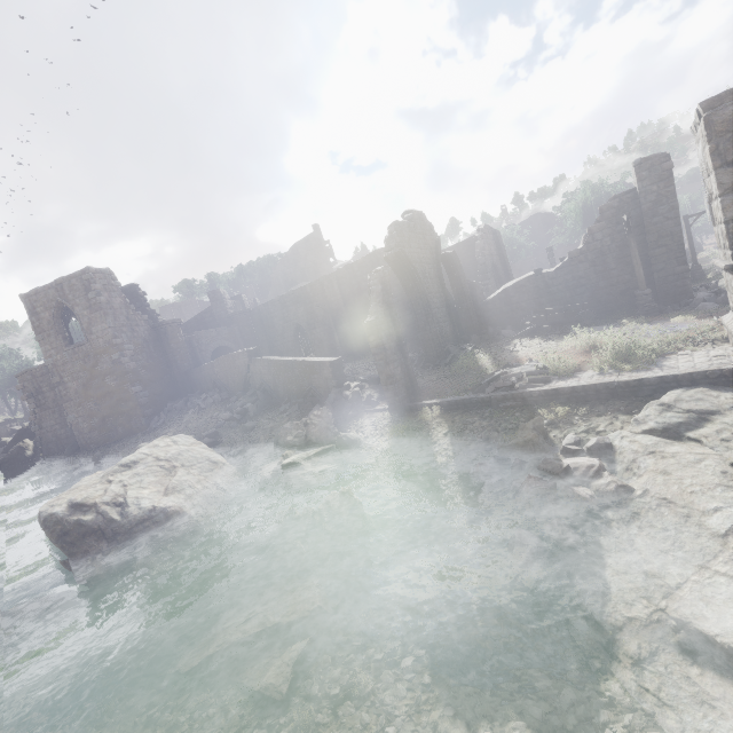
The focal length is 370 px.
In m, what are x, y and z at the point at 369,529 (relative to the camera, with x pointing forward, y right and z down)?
(9.34, 0.07, 4.16)

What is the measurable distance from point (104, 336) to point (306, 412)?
16159 millimetres

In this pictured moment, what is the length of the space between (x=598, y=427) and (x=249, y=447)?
45.0 ft

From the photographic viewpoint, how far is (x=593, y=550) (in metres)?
6.55

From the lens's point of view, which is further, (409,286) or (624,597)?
(409,286)

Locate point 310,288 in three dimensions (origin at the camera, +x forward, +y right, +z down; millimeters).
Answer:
(29672, -4497, -6352)

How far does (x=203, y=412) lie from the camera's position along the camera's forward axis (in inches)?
889

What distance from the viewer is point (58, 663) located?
28.6ft

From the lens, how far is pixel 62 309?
24.8 metres

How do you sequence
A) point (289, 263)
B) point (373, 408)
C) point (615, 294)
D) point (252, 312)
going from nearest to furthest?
1. point (373, 408)
2. point (615, 294)
3. point (252, 312)
4. point (289, 263)

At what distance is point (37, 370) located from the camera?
27.3 metres

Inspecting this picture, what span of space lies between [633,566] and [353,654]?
5076mm

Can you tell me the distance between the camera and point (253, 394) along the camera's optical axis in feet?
70.5

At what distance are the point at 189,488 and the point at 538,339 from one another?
52.9 ft

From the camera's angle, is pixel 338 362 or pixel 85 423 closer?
pixel 338 362

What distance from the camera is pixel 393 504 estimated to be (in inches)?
398

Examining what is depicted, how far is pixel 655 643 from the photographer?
4945 mm

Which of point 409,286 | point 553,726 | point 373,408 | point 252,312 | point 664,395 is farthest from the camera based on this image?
point 252,312

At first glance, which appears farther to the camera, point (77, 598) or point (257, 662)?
point (77, 598)

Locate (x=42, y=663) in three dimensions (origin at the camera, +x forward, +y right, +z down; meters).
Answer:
(8.84, -7.81, 7.17)

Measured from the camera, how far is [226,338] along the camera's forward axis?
1264 inches

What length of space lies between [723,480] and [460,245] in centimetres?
2877

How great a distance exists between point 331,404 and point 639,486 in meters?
11.7
